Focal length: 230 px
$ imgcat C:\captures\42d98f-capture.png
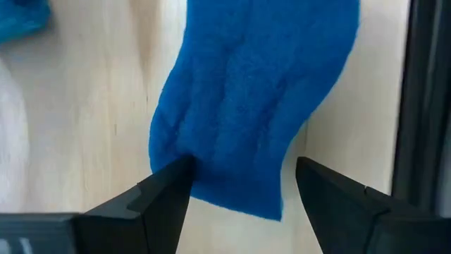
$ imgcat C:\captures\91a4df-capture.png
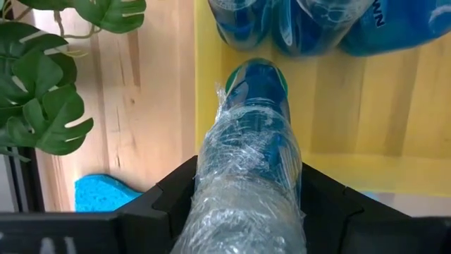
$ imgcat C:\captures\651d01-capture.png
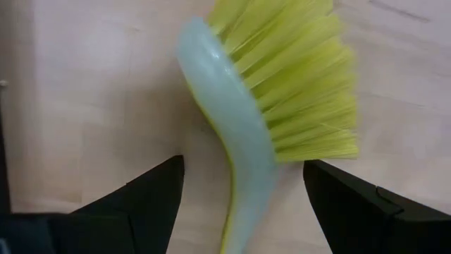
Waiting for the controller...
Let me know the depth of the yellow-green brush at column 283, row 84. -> 8 centimetres
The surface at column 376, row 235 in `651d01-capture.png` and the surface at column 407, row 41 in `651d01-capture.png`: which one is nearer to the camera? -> the surface at column 376, row 235 in `651d01-capture.png`
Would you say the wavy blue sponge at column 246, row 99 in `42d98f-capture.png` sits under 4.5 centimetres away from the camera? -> no
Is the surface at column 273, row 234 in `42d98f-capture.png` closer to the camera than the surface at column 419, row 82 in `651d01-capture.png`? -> no
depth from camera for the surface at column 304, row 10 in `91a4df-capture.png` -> 11 centimetres
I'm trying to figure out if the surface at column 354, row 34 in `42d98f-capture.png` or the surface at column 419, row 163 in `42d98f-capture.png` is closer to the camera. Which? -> the surface at column 354, row 34 in `42d98f-capture.png`
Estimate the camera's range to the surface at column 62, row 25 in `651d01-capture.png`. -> 9 centimetres
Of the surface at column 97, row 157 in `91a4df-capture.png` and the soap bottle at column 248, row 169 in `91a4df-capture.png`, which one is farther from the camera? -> the surface at column 97, row 157 in `91a4df-capture.png`
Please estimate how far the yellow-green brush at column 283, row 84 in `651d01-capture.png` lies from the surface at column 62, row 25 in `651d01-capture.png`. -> 9 centimetres
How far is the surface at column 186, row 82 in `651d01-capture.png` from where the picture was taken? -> 10 centimetres
